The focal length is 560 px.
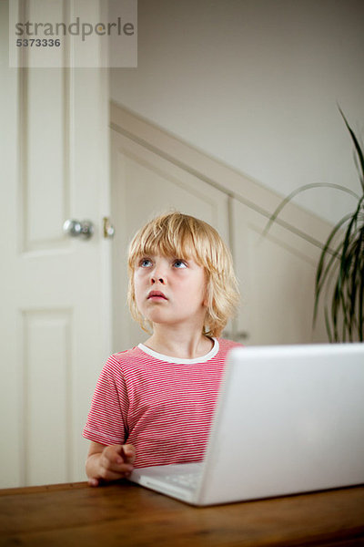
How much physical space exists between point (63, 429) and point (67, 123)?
3.04 ft

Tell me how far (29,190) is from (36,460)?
0.83m

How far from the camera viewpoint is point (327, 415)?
2.03 ft

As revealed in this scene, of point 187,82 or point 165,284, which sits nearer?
point 165,284

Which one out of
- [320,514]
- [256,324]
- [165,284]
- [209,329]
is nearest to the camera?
[320,514]

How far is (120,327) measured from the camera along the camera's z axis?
2203mm

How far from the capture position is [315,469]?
0.65m

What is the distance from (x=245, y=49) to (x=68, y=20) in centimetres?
103

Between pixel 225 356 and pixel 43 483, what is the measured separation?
799mm

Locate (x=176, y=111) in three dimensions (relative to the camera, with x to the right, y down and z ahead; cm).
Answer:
(-3, -69, 238)

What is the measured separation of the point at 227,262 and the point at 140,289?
224mm

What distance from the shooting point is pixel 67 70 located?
1735 mm

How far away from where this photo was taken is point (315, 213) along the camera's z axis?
246 cm

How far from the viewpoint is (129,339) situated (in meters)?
2.20

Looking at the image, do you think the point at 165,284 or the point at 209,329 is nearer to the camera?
the point at 165,284

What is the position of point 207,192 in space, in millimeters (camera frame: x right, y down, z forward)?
(106, -341, 2365)

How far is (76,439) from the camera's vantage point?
1603mm

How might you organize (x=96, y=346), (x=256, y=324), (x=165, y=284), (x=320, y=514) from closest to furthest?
(x=320, y=514) < (x=165, y=284) < (x=96, y=346) < (x=256, y=324)

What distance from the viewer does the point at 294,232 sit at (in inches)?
95.9

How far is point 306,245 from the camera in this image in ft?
8.02

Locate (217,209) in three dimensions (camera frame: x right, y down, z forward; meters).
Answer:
(0.15, -0.27, 2.37)

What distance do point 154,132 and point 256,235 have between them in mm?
611

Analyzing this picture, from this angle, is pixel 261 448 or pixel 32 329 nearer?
pixel 261 448
